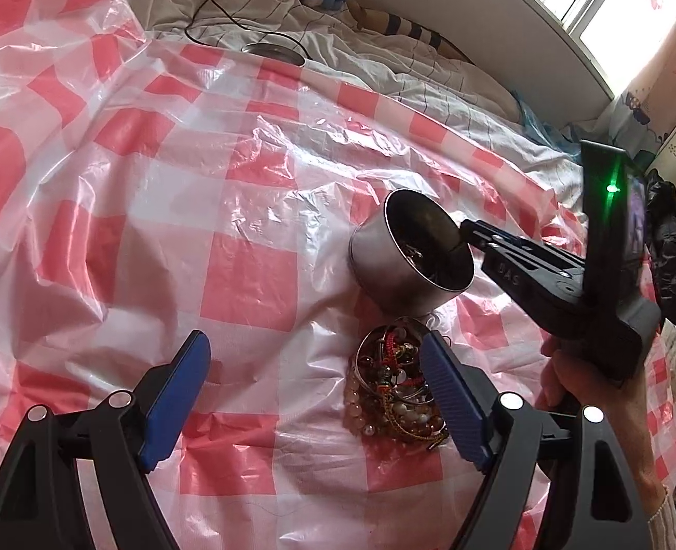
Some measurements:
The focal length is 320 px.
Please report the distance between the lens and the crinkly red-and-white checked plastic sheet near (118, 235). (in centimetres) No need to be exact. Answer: About 16 cm
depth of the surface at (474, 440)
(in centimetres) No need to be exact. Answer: About 7 cm
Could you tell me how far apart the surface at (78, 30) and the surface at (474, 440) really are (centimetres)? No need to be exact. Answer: About 40 cm
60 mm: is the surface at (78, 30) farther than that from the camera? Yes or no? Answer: Yes
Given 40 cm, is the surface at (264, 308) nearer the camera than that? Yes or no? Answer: Yes
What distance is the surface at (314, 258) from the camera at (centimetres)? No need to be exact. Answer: About 22 cm
